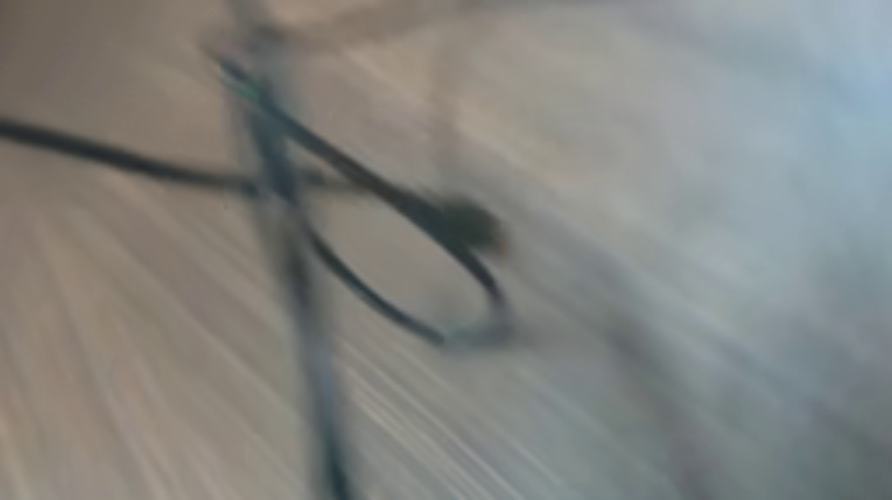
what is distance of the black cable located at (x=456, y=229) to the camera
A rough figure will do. 12 in
